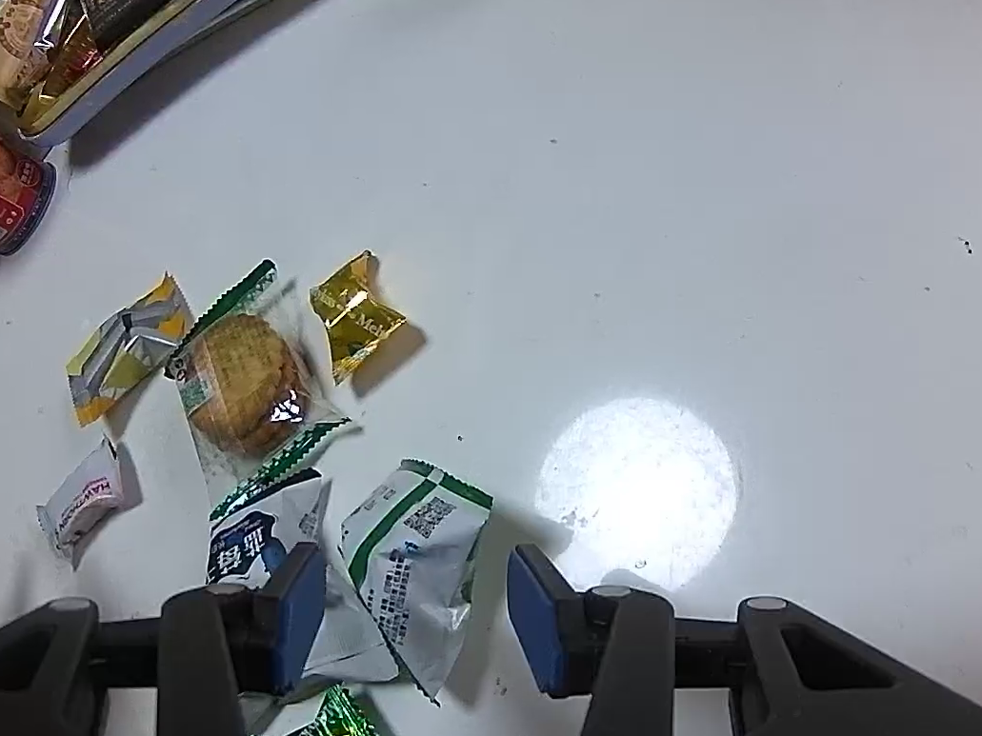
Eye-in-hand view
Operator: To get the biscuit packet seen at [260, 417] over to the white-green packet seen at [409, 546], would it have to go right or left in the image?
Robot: Right.
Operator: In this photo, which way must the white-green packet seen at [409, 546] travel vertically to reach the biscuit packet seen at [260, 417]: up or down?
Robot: Up.
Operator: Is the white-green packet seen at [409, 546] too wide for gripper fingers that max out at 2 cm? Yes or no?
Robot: Yes.
